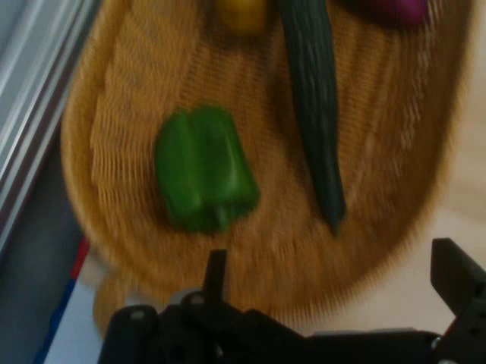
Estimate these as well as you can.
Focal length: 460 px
(1) Which of the cucumber or the green bell pepper at <203, 177> does not have the other one to its right, from the camera's view?
Solution: the cucumber
(2) If you cut out the cucumber and the green bell pepper at <203, 177> and pasted them in a row reversing their left-to-right order, which would be leftmost, the green bell pepper at <203, 177> or the cucumber?
Solution: the cucumber
